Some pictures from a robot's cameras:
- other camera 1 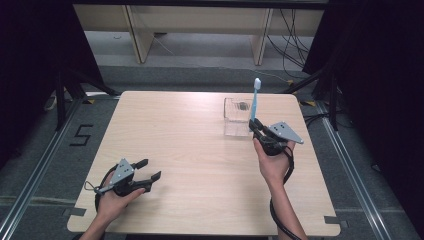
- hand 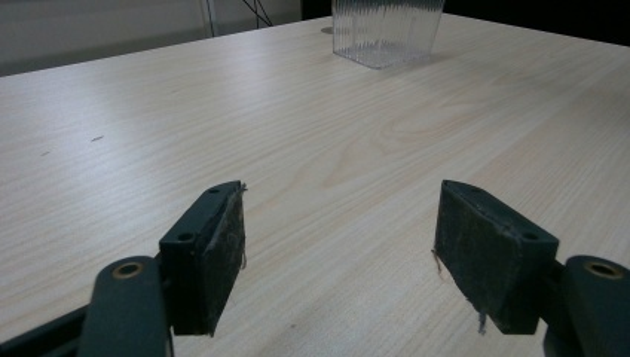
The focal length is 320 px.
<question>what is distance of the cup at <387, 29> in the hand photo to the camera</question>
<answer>approximately 13.4 inches</answer>
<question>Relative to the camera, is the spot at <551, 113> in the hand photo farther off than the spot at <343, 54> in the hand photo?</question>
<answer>no</answer>
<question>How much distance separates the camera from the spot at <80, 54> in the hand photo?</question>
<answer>approximately 48.0 inches</answer>
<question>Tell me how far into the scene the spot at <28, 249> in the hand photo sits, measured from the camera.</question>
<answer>approximately 6.2 inches</answer>
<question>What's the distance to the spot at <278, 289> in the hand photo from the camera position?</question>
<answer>approximately 5.7 inches</answer>
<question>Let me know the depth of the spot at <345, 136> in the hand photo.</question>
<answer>approximately 9.9 inches</answer>
